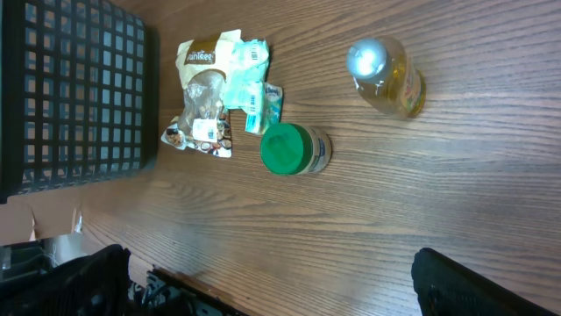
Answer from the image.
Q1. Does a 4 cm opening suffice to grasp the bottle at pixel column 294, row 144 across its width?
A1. No

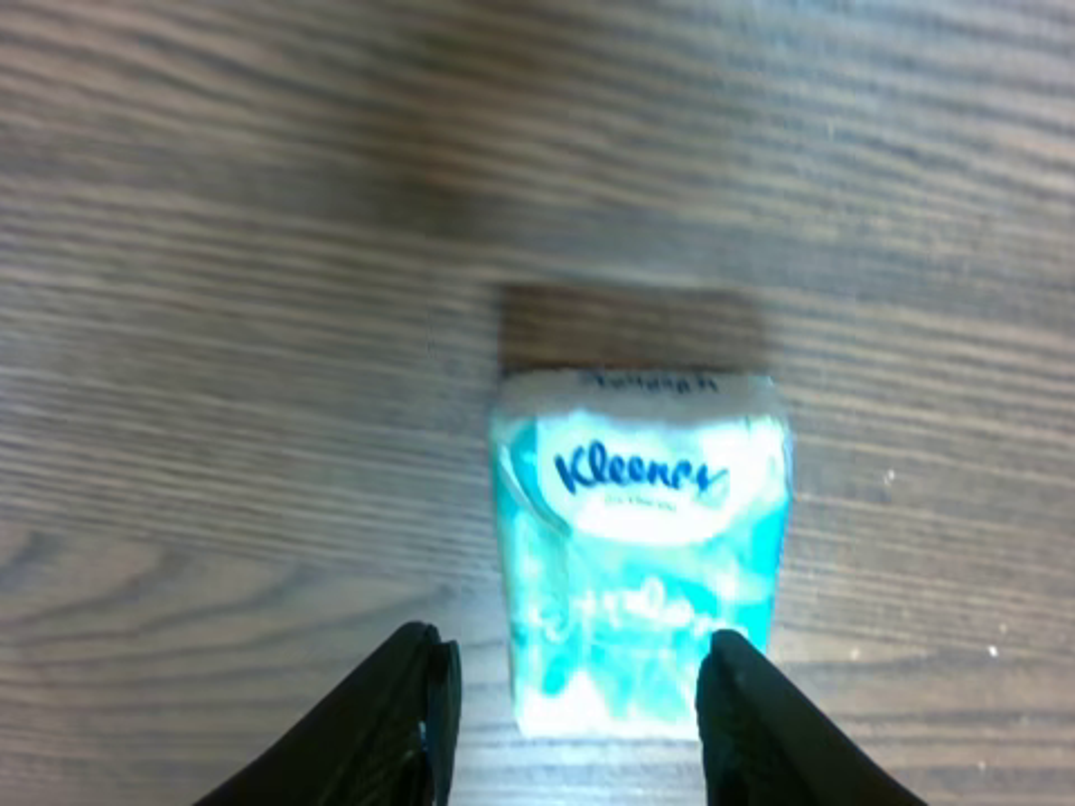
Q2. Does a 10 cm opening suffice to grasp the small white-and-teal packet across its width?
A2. Yes

